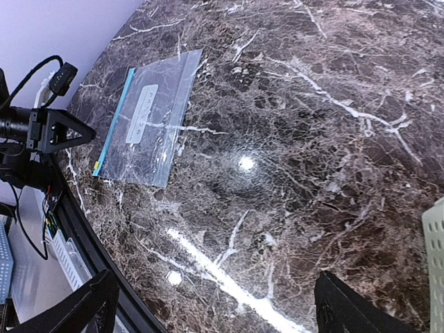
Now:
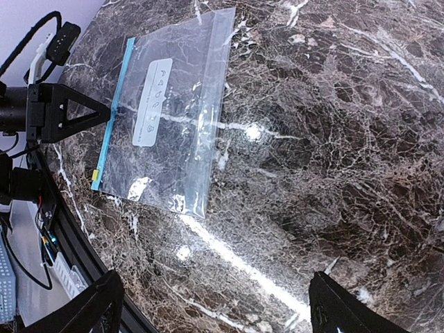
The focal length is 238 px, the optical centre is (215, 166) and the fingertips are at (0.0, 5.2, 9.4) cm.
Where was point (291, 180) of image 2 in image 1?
[220, 159]
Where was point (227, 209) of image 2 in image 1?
[180, 180]
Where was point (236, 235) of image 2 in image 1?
[184, 197]
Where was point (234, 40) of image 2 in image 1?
[198, 72]
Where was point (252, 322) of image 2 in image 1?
[191, 262]
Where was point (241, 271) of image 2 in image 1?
[185, 223]
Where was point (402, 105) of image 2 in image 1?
[299, 107]
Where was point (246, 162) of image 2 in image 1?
[194, 150]
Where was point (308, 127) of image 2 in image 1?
[234, 126]
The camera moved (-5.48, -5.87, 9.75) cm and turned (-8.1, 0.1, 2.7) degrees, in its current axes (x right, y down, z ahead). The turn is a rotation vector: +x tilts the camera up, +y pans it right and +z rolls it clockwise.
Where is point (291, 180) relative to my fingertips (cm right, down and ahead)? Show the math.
Same point in image 1: (220, 159)
Lens distortion: small
Corrected for the turn = (220, 159) rotated by (8.1, -0.1, -2.7) degrees = (219, 125)
Parallax in x = 219 - 291 = -72 px
Pixels from centre = 219 - 215 = 4 px
Depth = (focal length × move right - pixels from centre × move ahead) / parallax = (238 × (-5.48) - 4 × 9.75) / (-72) = (-1304.24 - 39) / (-72) = -1343.24 / (-72) = 18.7 cm
Right of the camera ≈ 6.2 cm
Down from the camera ≈ 1.1 cm
Offset = (right, down, depth) - fingertips = (6.2, 1.1, 18.7) - (0.0, 5.2, 9.4) = (6.2, -4.1, 9.3) cm
Would the fingertips close on that exact spot? no
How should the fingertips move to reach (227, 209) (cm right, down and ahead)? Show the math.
Same point in image 1: (180, 180)
Lens distortion: small
Corrected for the turn = (180, 180) rotated by (8.1, -0.1, -2.7) degrees = (179, 148)
Parallax in y = 148 - 209 = -61 px
Pixels from centre = 148 - 166 = -18 px
Depth = (focal length × move down - pixels from centre × move ahead) / parallax = (238 × (-5.87) - (-18) × 9.75) / (-61) = (-1397.06 - (-175.5)) / (-61) = -1221.56 / (-61) = 20.0 cm
Right of the camera = (x - centre x) × depth / focal length = (227 - 215) × 20.0 / 238 = 1.0 cm
Down from the camera = (y - centre y) × depth / focal length = (209 - 166) × 20.0 / 238 = 3.6 cm
Offset = (right, down, depth) - fingertips = (1.0, 3.6, 20.0) - (0.0, 5.2, 9.4) = (1.0, -1.6, 10.6) cm
Would the fingertips close on that exact spot? no
